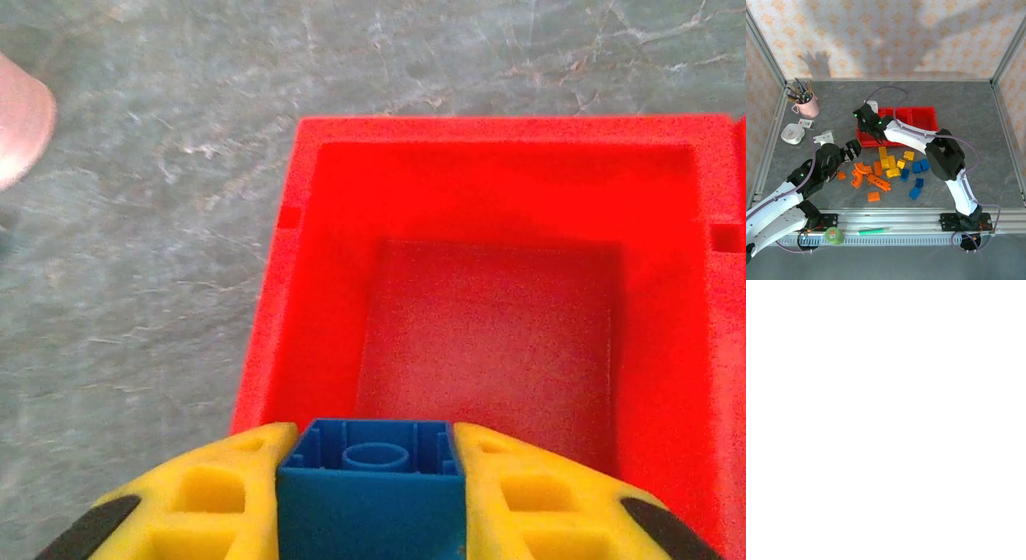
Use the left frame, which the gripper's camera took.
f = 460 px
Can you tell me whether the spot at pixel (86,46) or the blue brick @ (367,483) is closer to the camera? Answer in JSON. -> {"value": "blue brick @ (367,483)"}
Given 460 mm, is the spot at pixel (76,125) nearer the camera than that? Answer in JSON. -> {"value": true}
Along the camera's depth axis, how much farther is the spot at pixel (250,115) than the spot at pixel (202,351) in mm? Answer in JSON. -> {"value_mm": 37}
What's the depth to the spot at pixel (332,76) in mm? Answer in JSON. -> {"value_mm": 247}
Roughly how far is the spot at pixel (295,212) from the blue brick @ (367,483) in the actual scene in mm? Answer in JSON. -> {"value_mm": 82}
